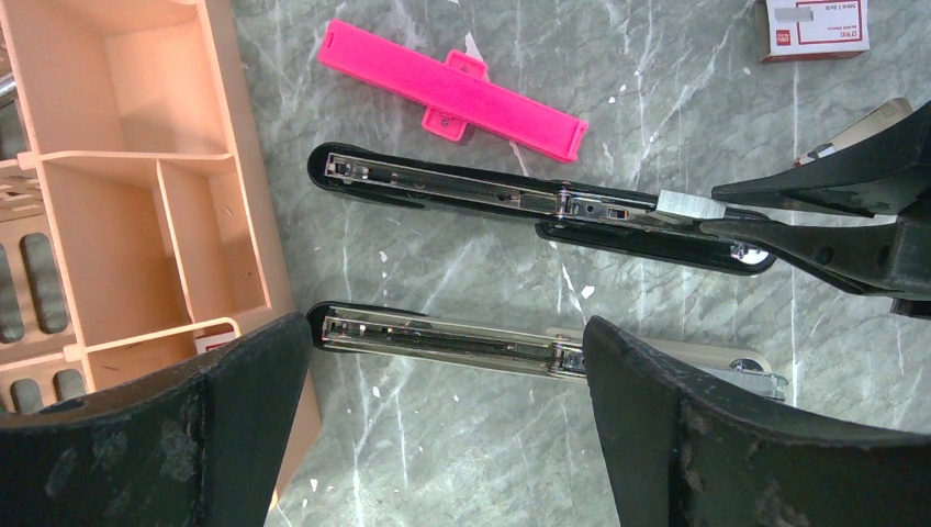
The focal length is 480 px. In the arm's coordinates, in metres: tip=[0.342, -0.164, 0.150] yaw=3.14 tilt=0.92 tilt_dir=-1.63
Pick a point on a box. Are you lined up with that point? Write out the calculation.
Box: at (809, 30)
Where the gripper would land if lowered vertically: (435, 301)
Error right in the image ≈ 0.233 m
Error up in the image ≈ 0.173 m
Image right, in the arm's axes = (cos(yaw), sin(yaw)) = (cos(3.14), sin(3.14)) = (-1.000, 0.002)
Image up, in the arm's axes = (-sin(yaw), cos(yaw)) = (-0.002, -1.000)
Move = error right * image right + error up * image up = 0.233 * (-1.000, 0.002) + 0.173 * (-0.002, -1.000) = (-0.233, -0.173) m
Goal = tip + move = (0.342, -0.164) + (-0.233, -0.173) = (0.109, -0.337) m
Distance to move = sqrt((-0.233)^2 + (-0.173)^2) = 0.290 m
Lined up (within 0.02 m)? 0.290 >= 0.02, so no
